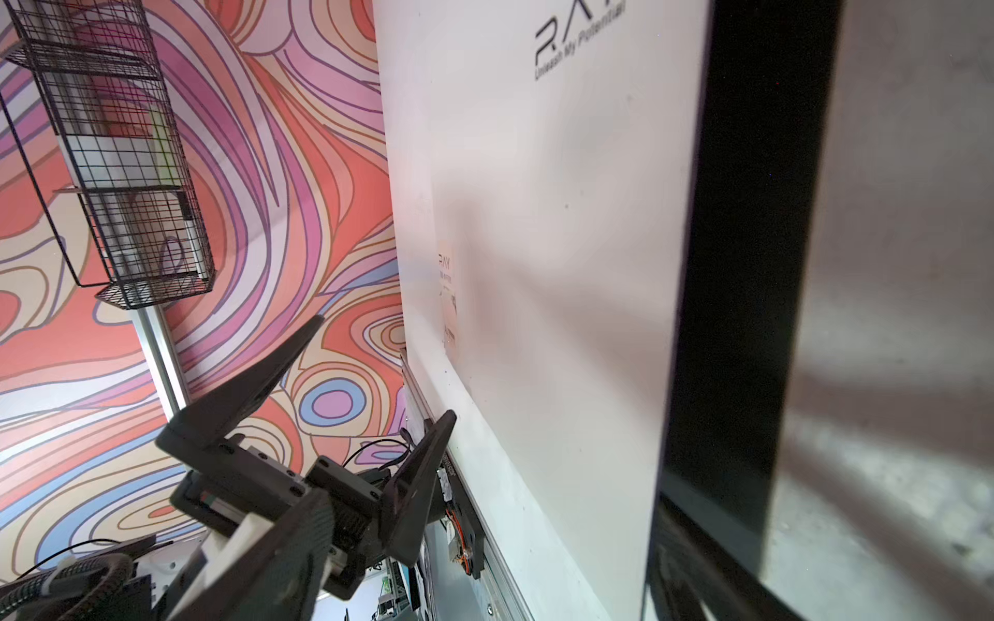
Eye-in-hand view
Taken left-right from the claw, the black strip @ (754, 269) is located 7.2 cm to the right.
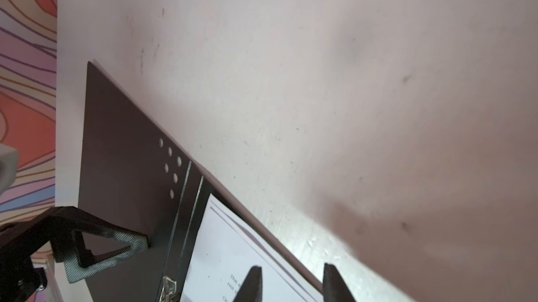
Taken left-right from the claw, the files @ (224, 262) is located 4.4 cm to the left.
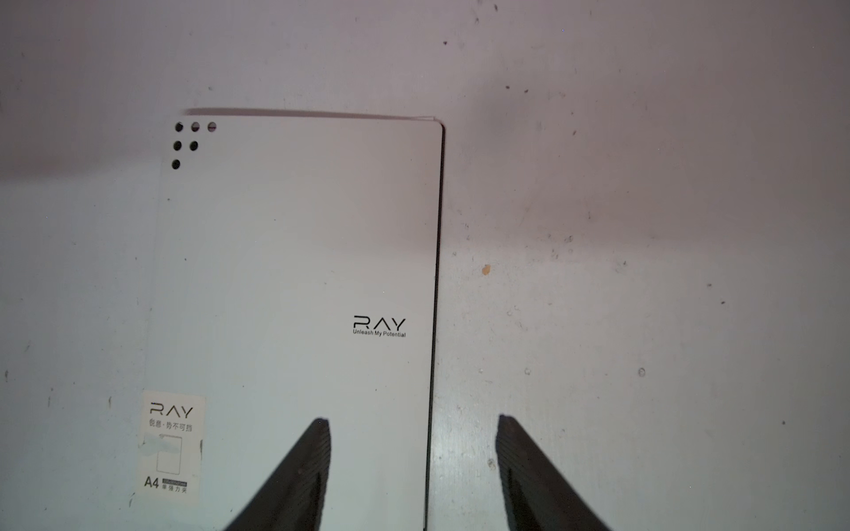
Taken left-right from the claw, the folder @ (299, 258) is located 9.1 cm to the left.
